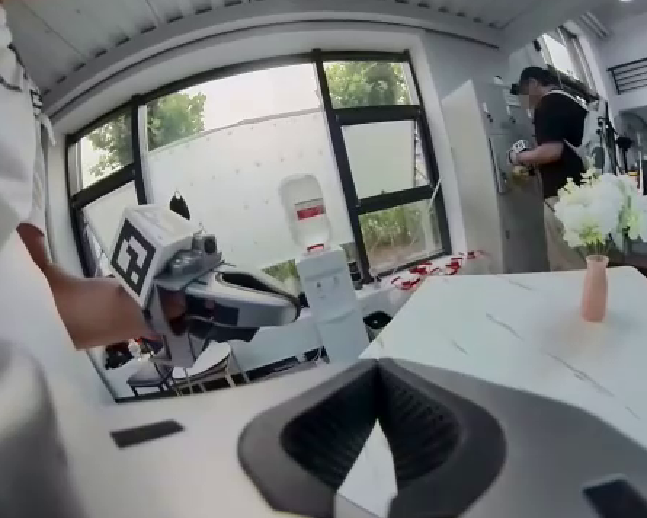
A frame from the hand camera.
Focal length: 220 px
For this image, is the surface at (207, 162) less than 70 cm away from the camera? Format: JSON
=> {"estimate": false}
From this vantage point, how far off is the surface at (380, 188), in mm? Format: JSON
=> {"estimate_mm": 1932}
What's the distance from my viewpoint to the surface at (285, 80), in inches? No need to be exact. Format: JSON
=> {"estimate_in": 66}
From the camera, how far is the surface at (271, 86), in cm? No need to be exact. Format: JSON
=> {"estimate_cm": 168}
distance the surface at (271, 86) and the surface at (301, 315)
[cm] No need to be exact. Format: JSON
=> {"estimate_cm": 198}
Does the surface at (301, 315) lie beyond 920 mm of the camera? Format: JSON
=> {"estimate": true}
